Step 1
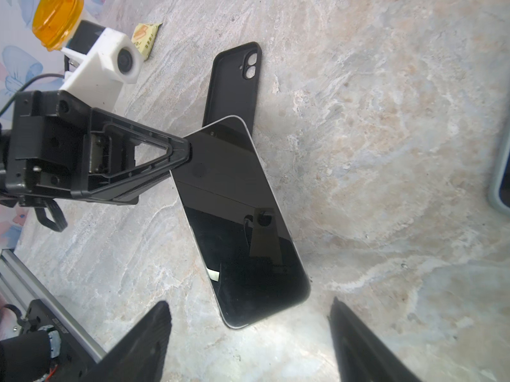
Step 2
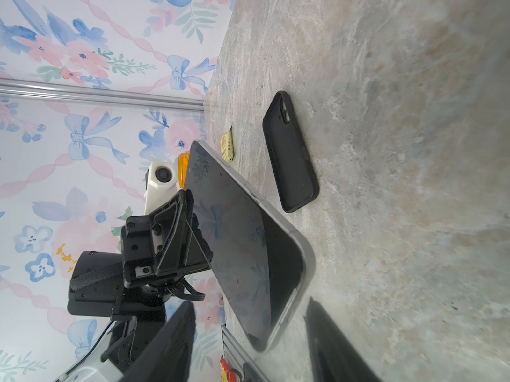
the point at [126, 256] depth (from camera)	21.9 centimetres
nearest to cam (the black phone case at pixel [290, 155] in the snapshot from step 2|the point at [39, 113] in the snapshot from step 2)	the black phone case at pixel [290, 155] in the snapshot from step 2
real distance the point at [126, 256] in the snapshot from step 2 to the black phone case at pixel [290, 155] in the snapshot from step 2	22.7 centimetres
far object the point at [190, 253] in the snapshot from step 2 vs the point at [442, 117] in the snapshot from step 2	the point at [190, 253] in the snapshot from step 2
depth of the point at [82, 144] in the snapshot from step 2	64.0 centimetres
